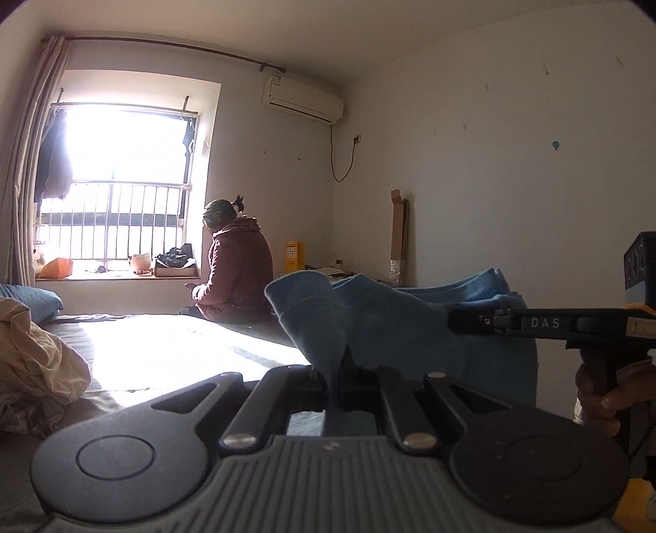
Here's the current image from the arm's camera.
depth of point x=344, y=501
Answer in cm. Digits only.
4.3
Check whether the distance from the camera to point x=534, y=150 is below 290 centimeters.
yes
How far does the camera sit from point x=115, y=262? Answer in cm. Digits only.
248.3
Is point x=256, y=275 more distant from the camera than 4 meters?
no
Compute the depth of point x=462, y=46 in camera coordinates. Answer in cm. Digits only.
165.6
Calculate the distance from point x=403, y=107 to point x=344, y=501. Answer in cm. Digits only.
269.7
